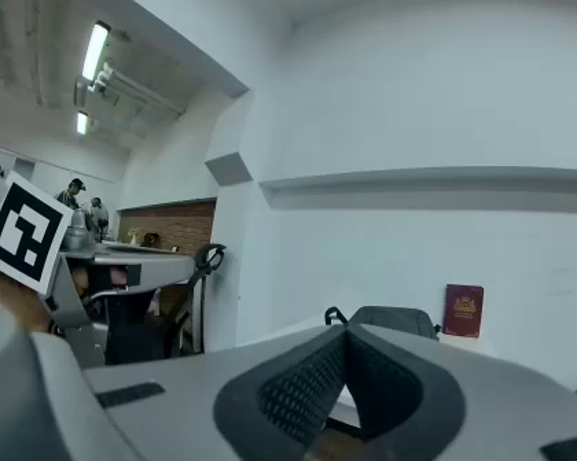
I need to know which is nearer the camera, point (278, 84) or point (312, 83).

point (312, 83)

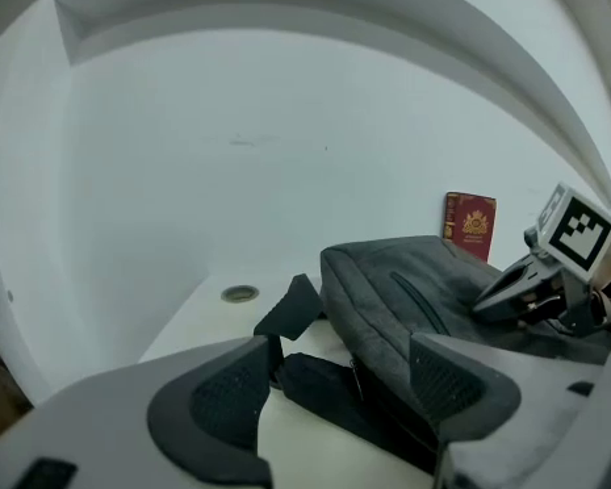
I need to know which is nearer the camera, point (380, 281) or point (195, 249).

point (380, 281)

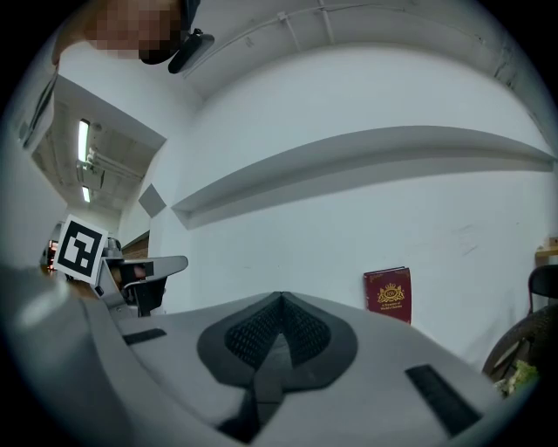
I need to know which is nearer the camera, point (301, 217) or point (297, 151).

point (297, 151)

